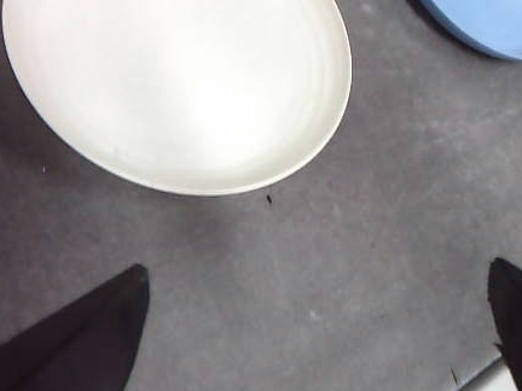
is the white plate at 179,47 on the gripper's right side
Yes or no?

no

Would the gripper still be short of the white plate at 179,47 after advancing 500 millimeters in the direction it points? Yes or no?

no

